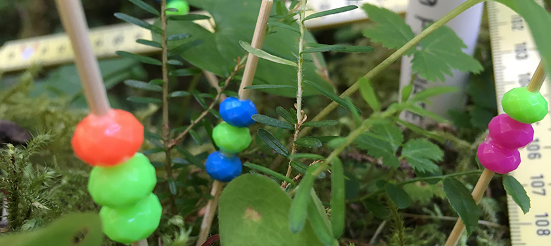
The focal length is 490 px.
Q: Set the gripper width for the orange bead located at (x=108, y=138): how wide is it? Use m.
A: 0.008m wide.
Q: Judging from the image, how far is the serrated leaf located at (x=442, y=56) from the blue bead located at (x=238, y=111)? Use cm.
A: About 6.5cm apart.
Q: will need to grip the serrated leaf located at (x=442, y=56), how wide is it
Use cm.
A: Approximately 1.7cm.
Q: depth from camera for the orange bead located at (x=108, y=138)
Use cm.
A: The depth is 7.0cm.
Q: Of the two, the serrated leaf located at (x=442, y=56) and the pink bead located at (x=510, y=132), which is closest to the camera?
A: That would be the pink bead.
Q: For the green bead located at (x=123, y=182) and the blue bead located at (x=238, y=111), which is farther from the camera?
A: the blue bead
